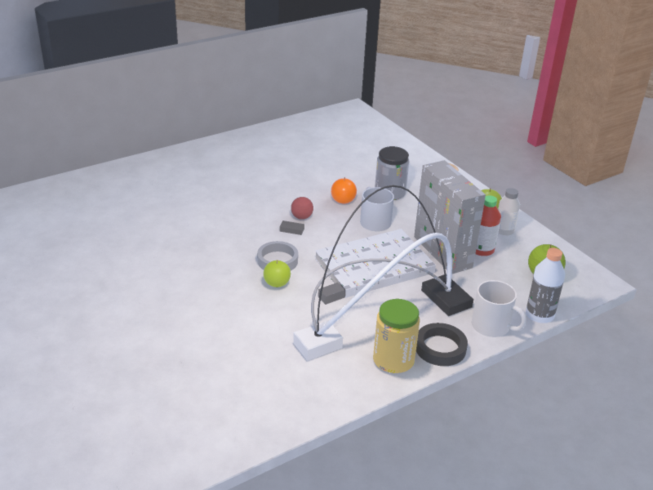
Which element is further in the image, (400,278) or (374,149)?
(374,149)

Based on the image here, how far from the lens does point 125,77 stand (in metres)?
2.212

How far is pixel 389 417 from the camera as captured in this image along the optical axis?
2522mm

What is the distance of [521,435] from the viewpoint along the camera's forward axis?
2485mm

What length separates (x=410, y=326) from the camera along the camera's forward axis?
5.300ft

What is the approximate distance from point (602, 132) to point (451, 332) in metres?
2.072

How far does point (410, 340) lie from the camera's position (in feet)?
5.363

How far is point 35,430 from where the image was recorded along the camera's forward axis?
60.12 inches

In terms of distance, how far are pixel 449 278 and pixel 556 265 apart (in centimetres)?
23.3

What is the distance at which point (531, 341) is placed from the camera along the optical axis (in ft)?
5.891

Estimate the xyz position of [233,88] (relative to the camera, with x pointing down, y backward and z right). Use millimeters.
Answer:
(-446, -2414, -267)

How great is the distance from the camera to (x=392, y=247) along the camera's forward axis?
6.547ft

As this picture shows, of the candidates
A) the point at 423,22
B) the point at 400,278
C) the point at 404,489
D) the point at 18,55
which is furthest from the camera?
the point at 423,22

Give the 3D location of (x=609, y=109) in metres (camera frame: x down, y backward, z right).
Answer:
(-0.553, -3.459, 1.157)

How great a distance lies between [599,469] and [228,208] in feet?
4.197

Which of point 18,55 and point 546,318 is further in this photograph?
point 18,55

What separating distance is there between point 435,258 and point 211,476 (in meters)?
0.799

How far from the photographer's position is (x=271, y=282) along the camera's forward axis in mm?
1866

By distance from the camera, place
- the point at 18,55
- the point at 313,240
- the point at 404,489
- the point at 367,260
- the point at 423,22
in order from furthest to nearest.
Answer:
the point at 423,22
the point at 18,55
the point at 404,489
the point at 313,240
the point at 367,260

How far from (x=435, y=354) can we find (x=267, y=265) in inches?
16.90

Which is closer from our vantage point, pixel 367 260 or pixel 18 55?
pixel 367 260

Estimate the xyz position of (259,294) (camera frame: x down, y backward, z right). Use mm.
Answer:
(109, -1869, -147)

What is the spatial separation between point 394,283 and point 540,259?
334 mm
